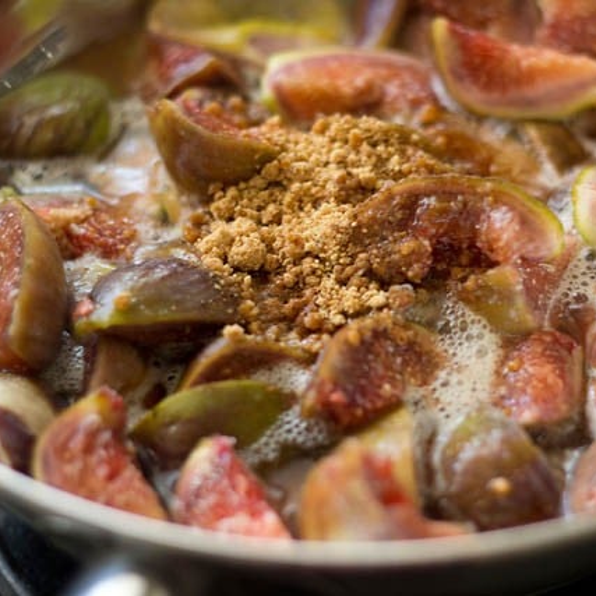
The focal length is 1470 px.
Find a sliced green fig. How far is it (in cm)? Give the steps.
Pixel: (452, 226)
Edges: (355, 229), (559, 224)
Apparent size = √((559 − 355)² + (229 − 224)²) = 204 px
Physical size ≈ 4.4 cm
Depth = focal length × physical size / apparent size = 1470 × 4.4 / 204 = 31.7 cm
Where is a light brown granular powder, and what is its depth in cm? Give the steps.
Pixel: (307, 225)
Edges: (243, 328), (374, 119)
Apparent size = √((374 − 243)² + (328 − 119)²) = 247 px
Physical size ≈ 5.4 cm
Depth = focal length × physical size / apparent size = 1470 × 5.4 / 247 = 32.1 cm
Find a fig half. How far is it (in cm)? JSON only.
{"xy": [517, 76], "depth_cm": 36.6}
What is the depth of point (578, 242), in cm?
32.7
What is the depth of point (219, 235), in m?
0.316
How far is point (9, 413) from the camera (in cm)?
28.5
